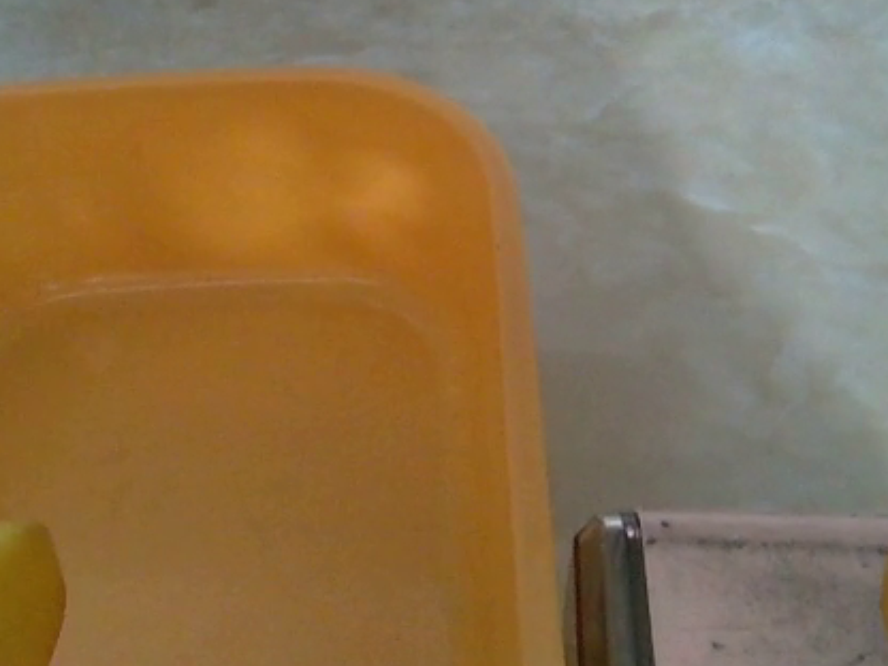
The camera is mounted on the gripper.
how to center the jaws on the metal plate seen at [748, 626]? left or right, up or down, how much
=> Right by 0.038 m / down by 0.026 m.
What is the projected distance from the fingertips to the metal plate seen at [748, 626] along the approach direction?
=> 0.013 m.
